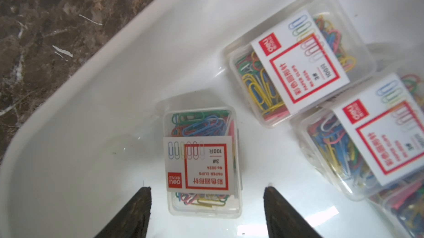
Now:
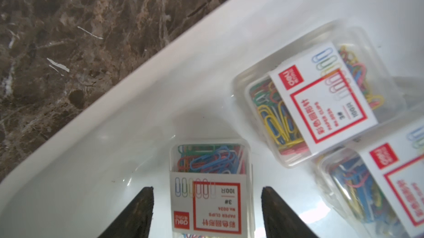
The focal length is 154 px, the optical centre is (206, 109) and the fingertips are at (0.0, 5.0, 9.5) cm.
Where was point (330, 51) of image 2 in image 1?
[305, 18]
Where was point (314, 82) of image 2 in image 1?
[290, 47]
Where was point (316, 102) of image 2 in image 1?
[293, 66]
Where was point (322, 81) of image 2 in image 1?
[298, 46]
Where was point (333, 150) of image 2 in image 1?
[312, 111]
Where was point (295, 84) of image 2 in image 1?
[273, 50]
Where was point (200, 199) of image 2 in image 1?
[191, 160]
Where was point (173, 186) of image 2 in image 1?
[166, 150]
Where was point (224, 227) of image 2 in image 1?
[213, 184]
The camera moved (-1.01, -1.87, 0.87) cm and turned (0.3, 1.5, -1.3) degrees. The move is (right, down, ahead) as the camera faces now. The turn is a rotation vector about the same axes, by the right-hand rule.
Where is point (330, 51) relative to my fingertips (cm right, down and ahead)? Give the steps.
Same point in image 1: (305, 18)
Lens distortion: small
With the camera's turn undone = (305, 18) rotated by (-0.3, -1.5, 1.3) degrees = (301, 23)
Parallax in x = 301 − 330 = -29 px
Pixels from centre = 301 − 206 = 95 px
Depth = (focal length × move right − pixels from centre × move ahead) ÷ parallax = (154 × (-1.01) − 95 × 0.87) ÷ (-29) = (-155.54 − 82.65) ÷ (-29) = -238.19 ÷ (-29) = 8.2 cm
Right of the camera ≈ 6.7 cm
Down from the camera ≈ -2.9 cm
Offset = (right, down, depth) − fingertips = (6.7, -2.9, 8.2) − (0.0, 5.0, 9.5) = (6.7, -7.9, -1.3) cm
Is that point where the fingertips would close? no
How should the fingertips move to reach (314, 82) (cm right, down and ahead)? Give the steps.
Same point in image 1: (290, 47)
Lens distortion: small
With the camera's turn undone = (290, 47) rotated by (-0.3, -1.5, 1.3) degrees = (286, 51)
Parallax in y = 51 − 82 = -31 px
Pixels from centre = 51 − 109 = -58 px
Depth = (focal length × move down − pixels from centre × move ahead) ÷ parallax = (154 × (-1.87) − (-58) × 0.87) ÷ (-31) = (-287.98 − (-50.46)) ÷ (-31) = -237.52 ÷ (-31) = 7.7 cm
Right of the camera = (x − centre x) × depth ÷ focal length = (314 − 206) × 7.7 ÷ 154 = 5.4 cm
Down from the camera = (y − centre y) × depth ÷ focal length = (82 − 109) × 7.7 ÷ 154 = -1.4 cm
Offset = (right, down, depth) − fingertips = (5.4, -1.4, 7.7) − (0.0, 5.0, 9.5) = (5.4, -6.4, -1.8) cm
Is that point where the fingertips would close? no
